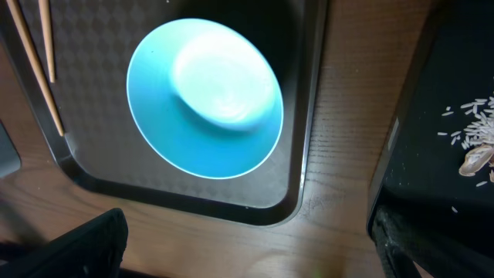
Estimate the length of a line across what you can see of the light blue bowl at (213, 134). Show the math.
Real size: about 11.8 cm
Edge pixels: (144, 38), (265, 159)
Size in pixels = sqrt((265 - 144)^2 + (159 - 38)^2) = 171 px
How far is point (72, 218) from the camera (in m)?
0.39
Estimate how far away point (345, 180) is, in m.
0.23
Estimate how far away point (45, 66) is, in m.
0.26
